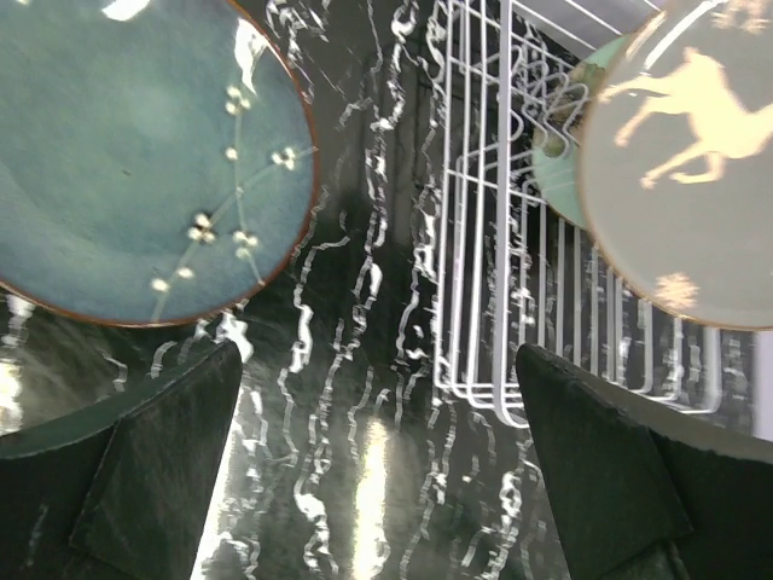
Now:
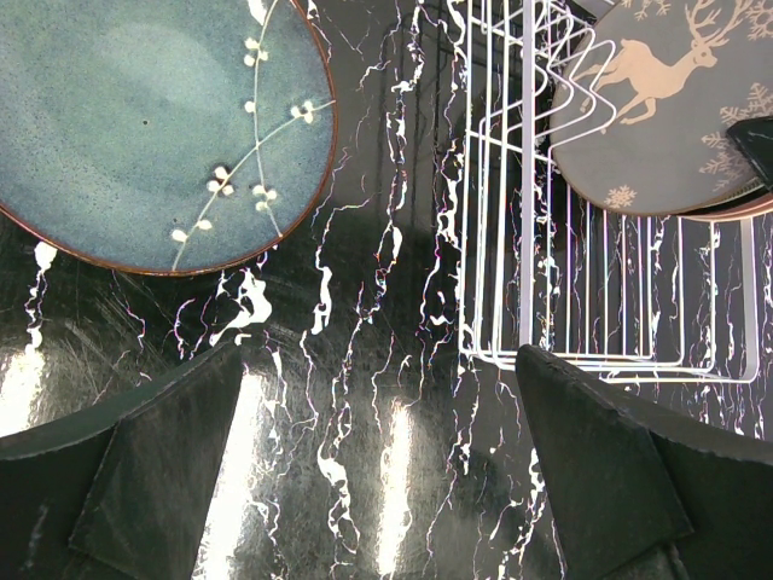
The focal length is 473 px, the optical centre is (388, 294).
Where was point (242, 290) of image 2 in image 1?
[221, 331]
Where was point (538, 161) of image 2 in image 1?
[513, 195]
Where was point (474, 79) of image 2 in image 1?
[452, 113]
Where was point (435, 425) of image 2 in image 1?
[411, 457]
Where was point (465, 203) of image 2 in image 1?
[443, 238]
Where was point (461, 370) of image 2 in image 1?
[437, 402]
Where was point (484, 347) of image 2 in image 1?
[459, 379]
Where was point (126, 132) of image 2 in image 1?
[107, 183]
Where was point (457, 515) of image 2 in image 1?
[431, 543]
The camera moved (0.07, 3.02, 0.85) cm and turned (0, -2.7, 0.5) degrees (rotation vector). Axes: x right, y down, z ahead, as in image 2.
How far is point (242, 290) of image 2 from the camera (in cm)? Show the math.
Match in image 1: (221, 331)
Lens distortion: small
Corrected for the turn = (221, 331) rotated by (0, 2.7, -0.5) degrees = (246, 332)
Parallax in y = 332 − 290 = 42 px
Pixels from centre = 332 − 294 = 38 px
Depth = (focal length × move down − pixels from centre × move ahead) / parallax = (473 × 3.02 − 38 × 0.85) / 42 = (1428.46 − 32.3) / 42 = 1396.16 / 42 = 33.2 cm
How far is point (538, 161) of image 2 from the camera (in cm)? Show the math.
Match in image 1: (513, 195)
Lens distortion: small
Corrected for the turn = (513, 195) rotated by (0, 2.7, -0.5) degrees = (536, 192)
Parallax in y = 192 − 161 = 31 px
Pixels from centre = 192 − 294 = -102 px
Depth = (focal length × move down − pixels from centre × move ahead) / parallax = (473 × 3.02 − (-102) × 0.85) / 31 = (1428.46 − (-86.7)) / 31 = 1515.16 / 31 = 48.9 cm
